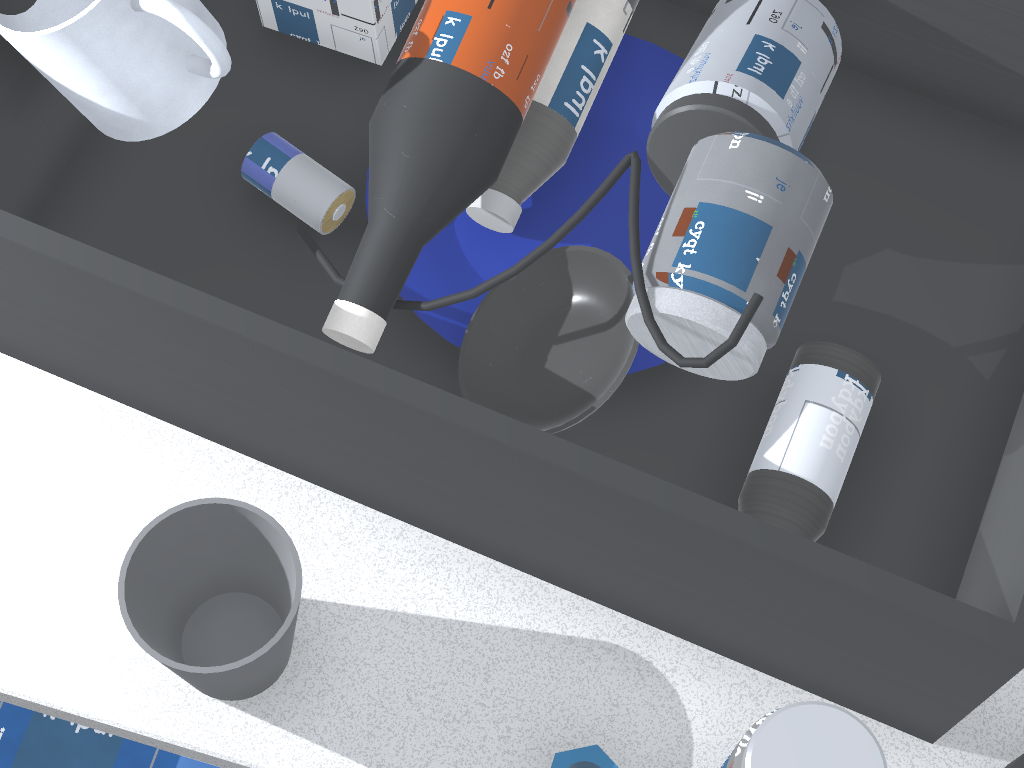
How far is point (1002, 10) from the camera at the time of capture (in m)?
0.984

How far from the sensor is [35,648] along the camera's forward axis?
91.5 centimetres

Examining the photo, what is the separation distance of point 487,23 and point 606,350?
186 millimetres

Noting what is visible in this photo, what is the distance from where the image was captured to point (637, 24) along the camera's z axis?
3.581 feet

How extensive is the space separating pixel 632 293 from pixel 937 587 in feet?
0.771

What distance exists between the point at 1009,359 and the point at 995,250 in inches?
2.85

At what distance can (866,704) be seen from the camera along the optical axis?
90.1 cm

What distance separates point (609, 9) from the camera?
3.314ft

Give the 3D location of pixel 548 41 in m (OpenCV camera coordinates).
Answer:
(0.020, -0.186, 0.936)

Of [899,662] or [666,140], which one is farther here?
[666,140]

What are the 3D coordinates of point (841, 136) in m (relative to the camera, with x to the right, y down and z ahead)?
(0.204, -0.153, 1.063)

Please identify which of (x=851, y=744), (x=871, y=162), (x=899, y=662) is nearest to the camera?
(x=851, y=744)

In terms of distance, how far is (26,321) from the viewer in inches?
36.13

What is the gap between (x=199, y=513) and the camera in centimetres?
84.6

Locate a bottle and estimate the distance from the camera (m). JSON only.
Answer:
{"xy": [441, 139], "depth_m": 0.900}

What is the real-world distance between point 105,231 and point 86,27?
18.8 centimetres

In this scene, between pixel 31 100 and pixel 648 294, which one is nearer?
pixel 648 294

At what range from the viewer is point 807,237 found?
0.868 m
